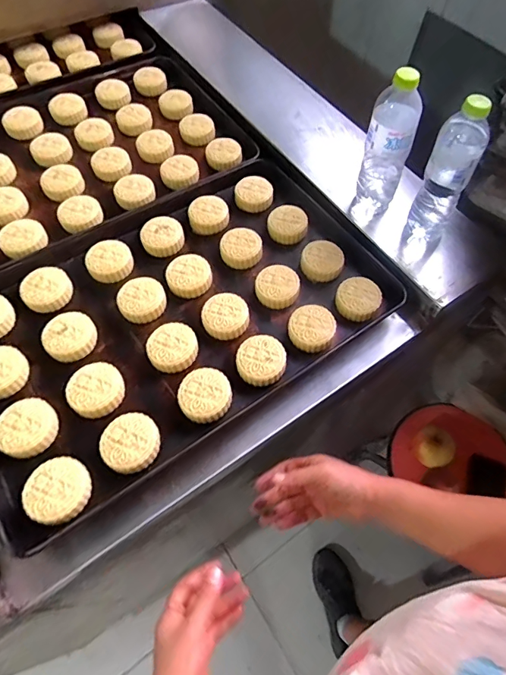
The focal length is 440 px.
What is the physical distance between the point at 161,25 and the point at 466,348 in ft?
3.769

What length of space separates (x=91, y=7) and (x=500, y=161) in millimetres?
924

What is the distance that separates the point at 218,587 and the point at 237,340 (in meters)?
0.304

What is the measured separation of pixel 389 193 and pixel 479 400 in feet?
1.816

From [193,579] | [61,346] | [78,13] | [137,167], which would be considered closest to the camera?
[193,579]

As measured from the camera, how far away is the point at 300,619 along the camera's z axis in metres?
1.250

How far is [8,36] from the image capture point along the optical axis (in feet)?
2.948

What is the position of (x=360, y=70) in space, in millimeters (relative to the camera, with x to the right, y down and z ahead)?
(393, -977, 1491)

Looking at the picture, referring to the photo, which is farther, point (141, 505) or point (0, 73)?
point (0, 73)

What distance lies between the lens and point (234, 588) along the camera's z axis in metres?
0.533

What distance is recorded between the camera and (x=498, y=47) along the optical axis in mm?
1006

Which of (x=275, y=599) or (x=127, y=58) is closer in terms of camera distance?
(x=127, y=58)

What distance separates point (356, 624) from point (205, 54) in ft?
4.843

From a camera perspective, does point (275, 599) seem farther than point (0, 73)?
Yes

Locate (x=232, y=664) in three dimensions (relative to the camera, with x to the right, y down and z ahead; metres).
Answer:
(-0.045, 0.809, 1.159)

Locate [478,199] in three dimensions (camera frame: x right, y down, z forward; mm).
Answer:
(425, -262, 773)

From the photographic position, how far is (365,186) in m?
0.684

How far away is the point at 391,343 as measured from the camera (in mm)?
669

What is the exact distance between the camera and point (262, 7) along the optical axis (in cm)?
169.4

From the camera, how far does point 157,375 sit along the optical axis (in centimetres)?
62.2

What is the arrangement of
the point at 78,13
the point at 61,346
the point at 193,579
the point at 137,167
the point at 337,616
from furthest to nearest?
the point at 337,616 → the point at 78,13 → the point at 137,167 → the point at 61,346 → the point at 193,579

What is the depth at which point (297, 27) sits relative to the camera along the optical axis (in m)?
1.611

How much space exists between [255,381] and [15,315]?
0.371 meters
